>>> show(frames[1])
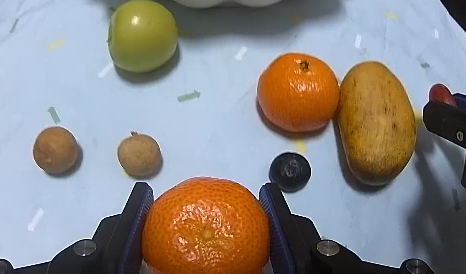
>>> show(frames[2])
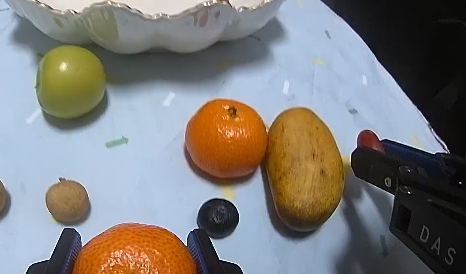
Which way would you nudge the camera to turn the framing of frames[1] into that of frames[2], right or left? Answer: Right
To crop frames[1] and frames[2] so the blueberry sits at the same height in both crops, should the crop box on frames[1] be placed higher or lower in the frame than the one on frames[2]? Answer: Higher
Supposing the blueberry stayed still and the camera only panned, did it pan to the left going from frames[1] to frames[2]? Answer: No
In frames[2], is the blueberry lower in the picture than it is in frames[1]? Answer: Yes
